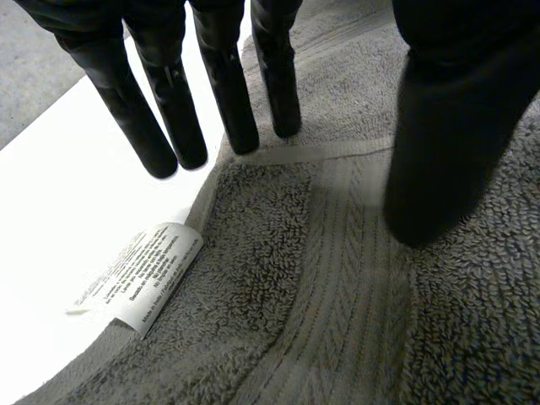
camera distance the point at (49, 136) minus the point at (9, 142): -0.09 metres.
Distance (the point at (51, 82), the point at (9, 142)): 0.14 metres.
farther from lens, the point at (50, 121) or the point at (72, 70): The point at (72, 70).
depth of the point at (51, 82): 0.60 metres.
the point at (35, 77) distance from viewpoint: 0.58 metres.
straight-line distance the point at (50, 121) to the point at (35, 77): 0.13 metres.
